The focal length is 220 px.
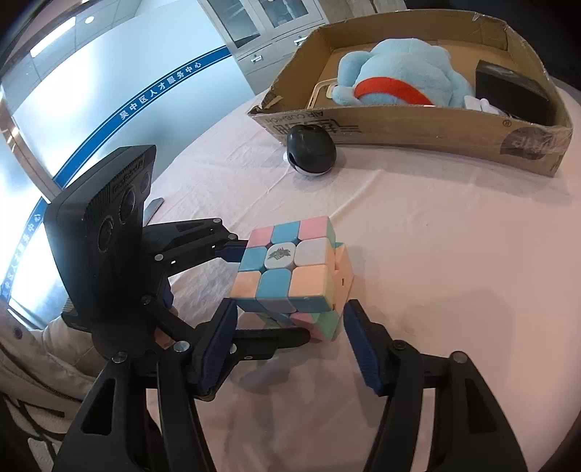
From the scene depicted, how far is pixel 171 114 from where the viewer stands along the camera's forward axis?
3.812 ft

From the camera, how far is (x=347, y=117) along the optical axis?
8.69 inches

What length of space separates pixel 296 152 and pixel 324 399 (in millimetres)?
233

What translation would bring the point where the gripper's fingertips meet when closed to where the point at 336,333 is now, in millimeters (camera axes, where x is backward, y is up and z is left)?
(-12, -30, -32)

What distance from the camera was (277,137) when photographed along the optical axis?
1.082 ft

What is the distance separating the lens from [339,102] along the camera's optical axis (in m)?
0.210

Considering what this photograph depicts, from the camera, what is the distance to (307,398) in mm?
119

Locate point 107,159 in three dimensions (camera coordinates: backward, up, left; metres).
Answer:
(-0.085, 0.042, 0.097)

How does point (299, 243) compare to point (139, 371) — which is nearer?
point (139, 371)

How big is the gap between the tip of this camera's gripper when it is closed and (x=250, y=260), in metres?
0.034

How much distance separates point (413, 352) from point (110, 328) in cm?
14.9

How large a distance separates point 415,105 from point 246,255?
0.200 metres

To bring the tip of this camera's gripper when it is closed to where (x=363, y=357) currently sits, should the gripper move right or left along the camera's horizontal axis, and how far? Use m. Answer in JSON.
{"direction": "right", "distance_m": 0.031}

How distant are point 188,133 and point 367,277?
5.207ft

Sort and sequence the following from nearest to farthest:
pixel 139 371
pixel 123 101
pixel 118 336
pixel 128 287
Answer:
pixel 139 371
pixel 118 336
pixel 128 287
pixel 123 101

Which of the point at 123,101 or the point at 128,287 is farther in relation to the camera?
the point at 123,101

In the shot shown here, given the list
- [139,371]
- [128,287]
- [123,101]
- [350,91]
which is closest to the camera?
[139,371]

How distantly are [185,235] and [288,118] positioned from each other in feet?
0.666

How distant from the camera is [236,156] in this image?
423 millimetres

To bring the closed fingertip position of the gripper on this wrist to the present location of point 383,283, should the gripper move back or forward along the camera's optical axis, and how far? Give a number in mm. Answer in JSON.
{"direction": "forward", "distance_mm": 21}

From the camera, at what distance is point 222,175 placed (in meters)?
0.391

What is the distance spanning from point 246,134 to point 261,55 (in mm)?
1170

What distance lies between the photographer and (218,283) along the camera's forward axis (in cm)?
22.0

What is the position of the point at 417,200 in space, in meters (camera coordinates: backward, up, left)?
(-0.179, 0.034, -0.119)

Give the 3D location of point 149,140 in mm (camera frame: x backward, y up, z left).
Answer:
(-1132, 625, 892)

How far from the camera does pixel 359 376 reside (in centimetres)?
11.6

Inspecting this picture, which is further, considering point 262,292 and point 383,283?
point 383,283
